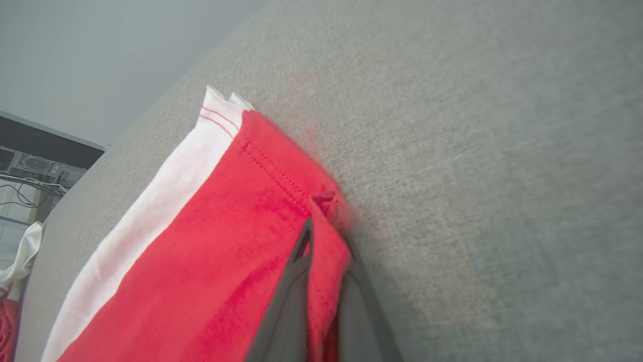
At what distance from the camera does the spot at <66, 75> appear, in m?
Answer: ~0.492 m
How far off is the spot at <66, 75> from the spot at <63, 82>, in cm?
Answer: ~2.1 cm
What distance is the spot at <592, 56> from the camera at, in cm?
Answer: ~7.1 cm
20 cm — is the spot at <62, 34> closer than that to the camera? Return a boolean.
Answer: False
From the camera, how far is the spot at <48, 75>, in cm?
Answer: ~50.0 cm
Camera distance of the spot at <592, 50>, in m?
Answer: ~0.072 m
